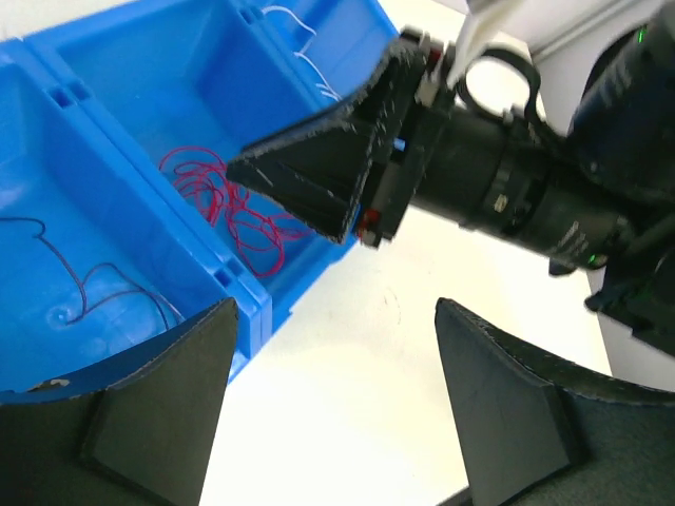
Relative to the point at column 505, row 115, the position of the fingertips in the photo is lower.
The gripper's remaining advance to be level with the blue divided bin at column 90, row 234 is 13.3 centimetres.
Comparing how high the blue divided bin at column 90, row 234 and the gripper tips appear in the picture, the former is higher.
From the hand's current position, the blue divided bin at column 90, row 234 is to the left.
